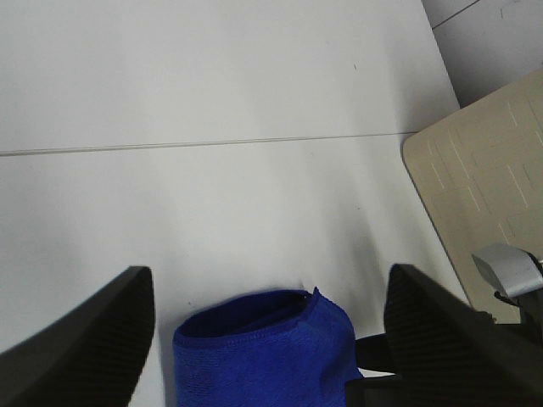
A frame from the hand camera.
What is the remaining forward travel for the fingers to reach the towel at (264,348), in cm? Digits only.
11.1
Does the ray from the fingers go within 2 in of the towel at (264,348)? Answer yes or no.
no
